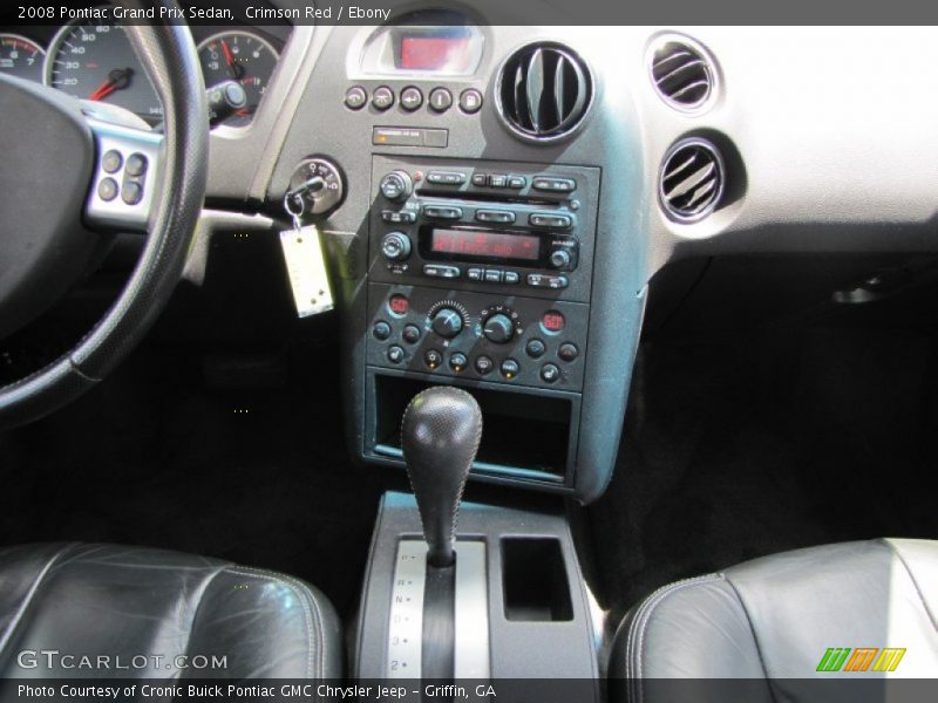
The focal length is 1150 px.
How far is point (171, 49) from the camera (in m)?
0.753
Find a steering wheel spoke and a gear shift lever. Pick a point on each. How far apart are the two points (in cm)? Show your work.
Steering wheel spoke: pixel (123, 176), depth ≈ 82.2 cm
Gear shift lever: pixel (441, 461), depth ≈ 83.3 cm
Offset across the image ≈ 30.6 cm
Depth offset = 83.3 - 82.2 = 1.1 cm
Straight-line distance = sqrt(offset across the image^2 + depth offset^2) = sqrt(30.6^2 + 1.1^2) = 30.6 cm
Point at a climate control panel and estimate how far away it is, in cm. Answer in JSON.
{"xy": [476, 335], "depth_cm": 97.1}
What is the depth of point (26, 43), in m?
1.062
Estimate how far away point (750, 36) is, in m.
0.966
